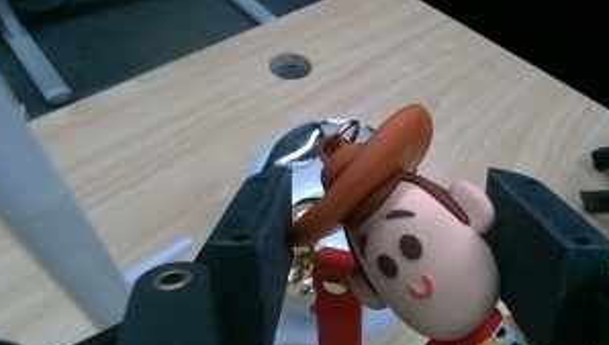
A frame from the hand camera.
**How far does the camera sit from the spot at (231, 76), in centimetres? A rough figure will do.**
about 50 centimetres

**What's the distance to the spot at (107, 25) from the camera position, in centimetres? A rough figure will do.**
about 162 centimetres

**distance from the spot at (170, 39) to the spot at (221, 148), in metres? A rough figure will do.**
about 1.29 metres

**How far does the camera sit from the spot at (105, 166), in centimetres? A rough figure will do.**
about 42 centimetres

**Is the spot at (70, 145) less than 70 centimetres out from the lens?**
yep

